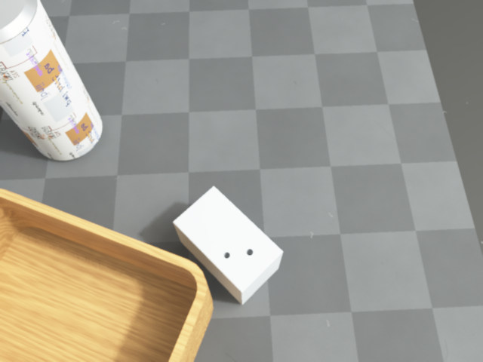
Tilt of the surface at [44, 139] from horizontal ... 90°
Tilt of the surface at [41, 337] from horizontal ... 0°
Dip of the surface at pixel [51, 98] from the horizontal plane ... 90°
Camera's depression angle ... 65°
